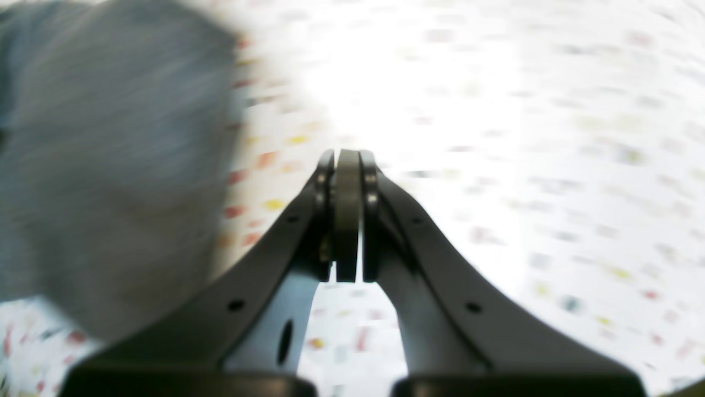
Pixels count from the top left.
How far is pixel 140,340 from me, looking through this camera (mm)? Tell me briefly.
The distance from the camera to pixel 140,340 is 49 millimeters.
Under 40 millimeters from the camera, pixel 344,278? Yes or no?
No.
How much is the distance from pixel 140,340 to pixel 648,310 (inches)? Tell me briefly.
The actual distance between pixel 140,340 and pixel 648,310 is close to 11.8 inches.
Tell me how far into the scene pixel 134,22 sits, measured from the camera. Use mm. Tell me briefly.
Measured from the camera, pixel 134,22 is 225 millimeters away.
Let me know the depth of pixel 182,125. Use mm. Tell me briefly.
The depth of pixel 182,125 is 223 millimeters.
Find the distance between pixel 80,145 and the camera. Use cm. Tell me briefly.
In this image, the depth of pixel 80,145 is roughly 22.8 centimeters.
